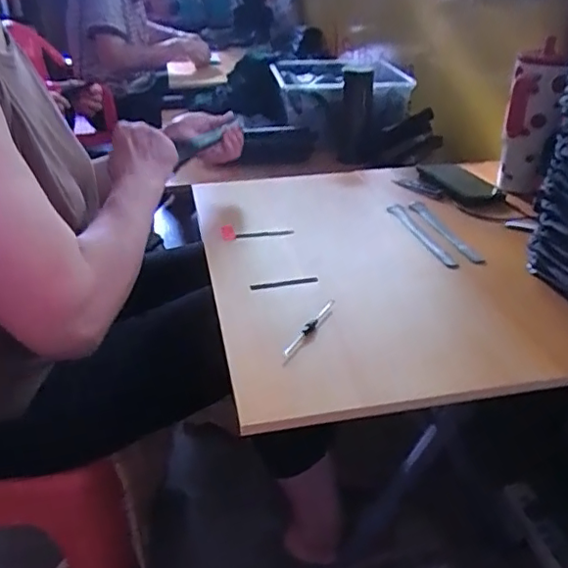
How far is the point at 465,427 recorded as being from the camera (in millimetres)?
1036

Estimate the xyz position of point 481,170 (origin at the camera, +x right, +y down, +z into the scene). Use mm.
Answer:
(441, -253, 1284)

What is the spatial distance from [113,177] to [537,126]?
2.618 feet

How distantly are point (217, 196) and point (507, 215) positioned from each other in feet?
1.774

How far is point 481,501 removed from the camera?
40.93 inches

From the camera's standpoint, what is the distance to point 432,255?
0.811 metres

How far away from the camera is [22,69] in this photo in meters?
0.872

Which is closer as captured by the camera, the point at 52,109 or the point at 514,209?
the point at 52,109

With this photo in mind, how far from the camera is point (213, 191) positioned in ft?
3.645

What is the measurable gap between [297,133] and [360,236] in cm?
73.4

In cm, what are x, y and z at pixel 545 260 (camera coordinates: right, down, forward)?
(35.1, -3.1, 77.1)

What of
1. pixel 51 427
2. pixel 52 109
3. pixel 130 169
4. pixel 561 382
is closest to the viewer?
pixel 561 382

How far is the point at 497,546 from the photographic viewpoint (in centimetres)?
102.1

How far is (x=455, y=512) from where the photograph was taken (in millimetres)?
1040

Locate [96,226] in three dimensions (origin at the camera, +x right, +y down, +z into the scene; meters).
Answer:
(-0.217, -0.066, 0.664)

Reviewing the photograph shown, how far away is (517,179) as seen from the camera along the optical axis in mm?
1122

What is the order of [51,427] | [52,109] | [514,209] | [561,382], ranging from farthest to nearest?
[514,209] > [52,109] > [51,427] > [561,382]

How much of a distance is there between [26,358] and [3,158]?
241 millimetres

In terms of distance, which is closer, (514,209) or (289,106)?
(514,209)

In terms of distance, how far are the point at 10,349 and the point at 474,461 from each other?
80.3 centimetres

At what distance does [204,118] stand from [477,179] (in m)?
0.636

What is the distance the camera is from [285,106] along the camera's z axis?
5.175ft

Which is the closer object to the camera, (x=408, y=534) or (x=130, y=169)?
(x=130, y=169)
